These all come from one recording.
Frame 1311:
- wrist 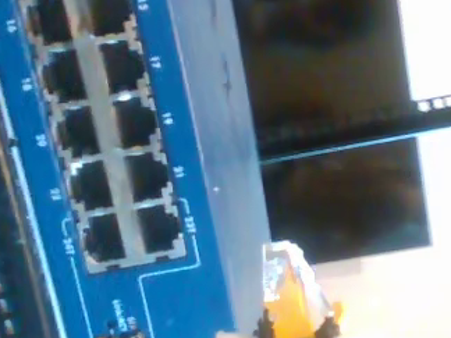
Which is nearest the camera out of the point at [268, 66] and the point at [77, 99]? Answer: point at [77, 99]
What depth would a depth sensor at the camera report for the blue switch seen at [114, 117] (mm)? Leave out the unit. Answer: 212
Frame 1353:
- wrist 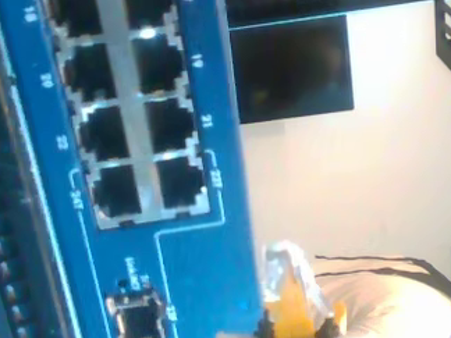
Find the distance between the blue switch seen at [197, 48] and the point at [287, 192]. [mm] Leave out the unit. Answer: 3130
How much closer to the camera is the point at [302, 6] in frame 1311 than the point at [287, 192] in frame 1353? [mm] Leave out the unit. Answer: 980
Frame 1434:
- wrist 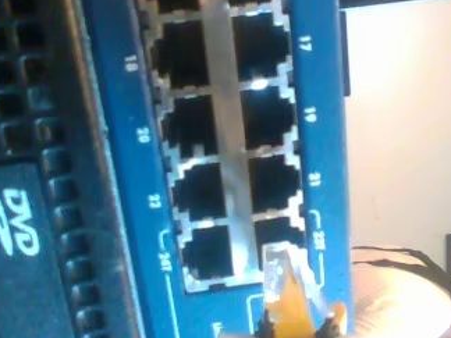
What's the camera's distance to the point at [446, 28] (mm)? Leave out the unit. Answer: 2980
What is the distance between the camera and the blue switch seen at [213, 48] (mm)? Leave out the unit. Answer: 151
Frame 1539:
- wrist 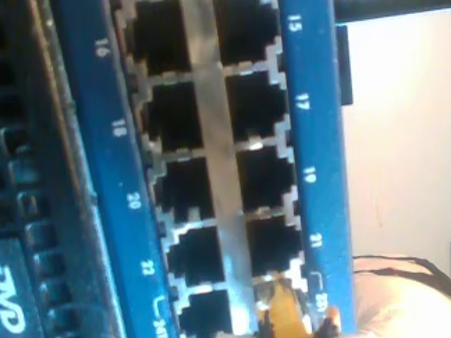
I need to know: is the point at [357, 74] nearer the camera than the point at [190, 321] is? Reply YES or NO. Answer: NO.
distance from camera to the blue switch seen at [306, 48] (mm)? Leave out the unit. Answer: 139
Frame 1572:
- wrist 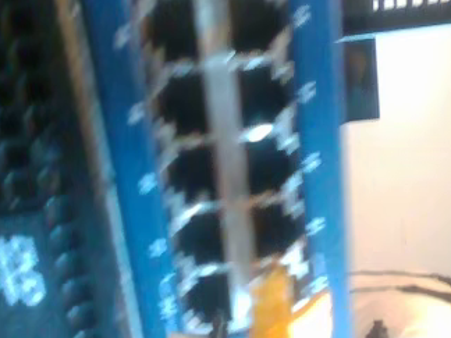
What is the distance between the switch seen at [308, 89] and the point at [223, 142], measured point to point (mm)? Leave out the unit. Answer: 19
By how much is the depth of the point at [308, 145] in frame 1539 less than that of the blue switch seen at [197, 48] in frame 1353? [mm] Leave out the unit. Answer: 32
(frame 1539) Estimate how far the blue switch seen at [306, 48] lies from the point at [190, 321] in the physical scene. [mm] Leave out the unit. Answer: 58
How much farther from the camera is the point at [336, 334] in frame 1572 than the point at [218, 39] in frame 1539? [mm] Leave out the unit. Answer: 37
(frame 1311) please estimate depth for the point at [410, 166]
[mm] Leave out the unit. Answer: 2960
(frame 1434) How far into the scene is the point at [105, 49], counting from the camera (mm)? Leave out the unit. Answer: 150
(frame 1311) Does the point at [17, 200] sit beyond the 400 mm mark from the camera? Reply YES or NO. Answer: NO.
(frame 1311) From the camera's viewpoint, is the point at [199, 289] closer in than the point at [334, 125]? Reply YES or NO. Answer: YES.
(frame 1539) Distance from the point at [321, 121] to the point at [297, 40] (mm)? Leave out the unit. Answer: 15
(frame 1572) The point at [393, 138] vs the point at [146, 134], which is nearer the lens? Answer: point at [146, 134]
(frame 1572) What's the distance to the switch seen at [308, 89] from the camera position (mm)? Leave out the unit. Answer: 154
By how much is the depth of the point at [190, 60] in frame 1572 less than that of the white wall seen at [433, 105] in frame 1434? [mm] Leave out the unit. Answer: 2981
